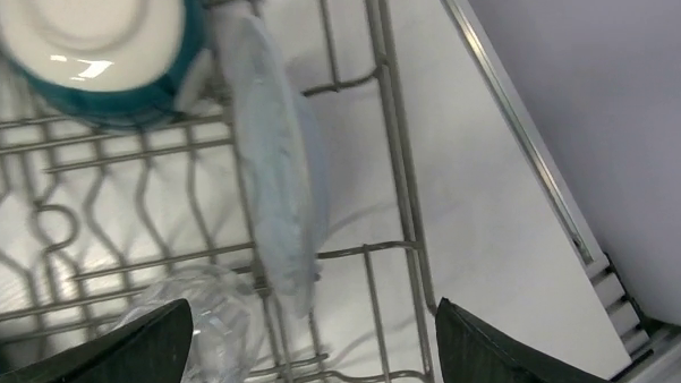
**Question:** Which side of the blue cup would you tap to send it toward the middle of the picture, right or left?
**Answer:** left

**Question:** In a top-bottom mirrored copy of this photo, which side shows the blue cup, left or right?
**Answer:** left

